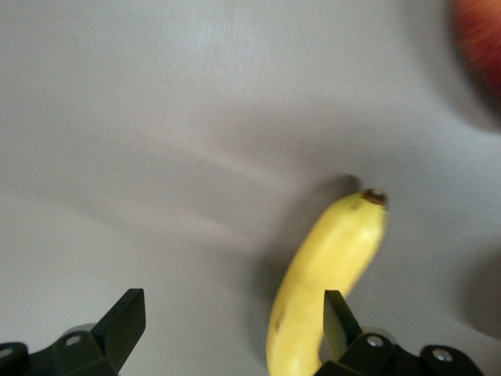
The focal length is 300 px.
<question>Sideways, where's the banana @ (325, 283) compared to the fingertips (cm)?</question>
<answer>Laterally, the banana @ (325, 283) lies away from the gripper tips by 5.4 cm right.</answer>
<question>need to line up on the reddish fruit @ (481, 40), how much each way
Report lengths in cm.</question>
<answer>To line the gripper up with the reddish fruit @ (481, 40), it should move 11.4 cm right and 13.3 cm up.</answer>
